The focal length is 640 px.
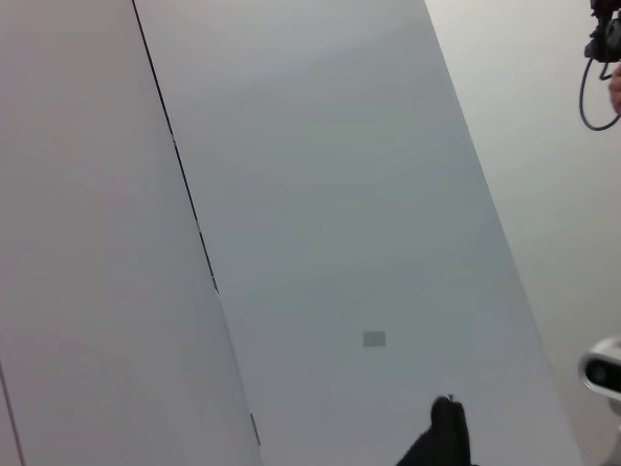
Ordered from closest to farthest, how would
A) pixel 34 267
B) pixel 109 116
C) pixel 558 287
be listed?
pixel 34 267 < pixel 109 116 < pixel 558 287

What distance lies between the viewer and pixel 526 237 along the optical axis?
5.631 ft

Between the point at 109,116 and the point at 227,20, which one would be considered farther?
the point at 227,20

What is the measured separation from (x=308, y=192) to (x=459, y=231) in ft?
0.705

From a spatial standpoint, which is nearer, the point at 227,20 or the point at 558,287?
the point at 227,20

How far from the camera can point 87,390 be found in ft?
2.060

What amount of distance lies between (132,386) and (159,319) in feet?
0.348

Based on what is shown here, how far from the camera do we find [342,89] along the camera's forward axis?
0.894 metres

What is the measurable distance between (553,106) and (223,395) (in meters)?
1.245

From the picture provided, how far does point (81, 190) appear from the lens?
0.716m

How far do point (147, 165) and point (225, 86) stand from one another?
0.571ft

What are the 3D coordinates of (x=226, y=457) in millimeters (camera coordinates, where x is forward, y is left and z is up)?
(834, 109, -292)

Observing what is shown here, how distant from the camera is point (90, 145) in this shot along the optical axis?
75.8cm

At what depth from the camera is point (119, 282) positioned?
72.9 centimetres

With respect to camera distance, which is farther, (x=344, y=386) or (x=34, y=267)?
(x=344, y=386)

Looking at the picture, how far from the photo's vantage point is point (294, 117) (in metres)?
0.911

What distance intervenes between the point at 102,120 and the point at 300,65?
0.287 m

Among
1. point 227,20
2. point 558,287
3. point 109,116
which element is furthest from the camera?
point 558,287

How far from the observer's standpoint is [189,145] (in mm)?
952

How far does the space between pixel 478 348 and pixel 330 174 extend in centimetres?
30.7

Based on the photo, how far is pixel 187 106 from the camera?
0.954 meters

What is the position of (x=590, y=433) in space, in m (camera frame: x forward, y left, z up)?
(1.690, -0.727, -0.522)

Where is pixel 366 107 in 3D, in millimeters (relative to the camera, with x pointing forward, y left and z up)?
(885, -77, 174)
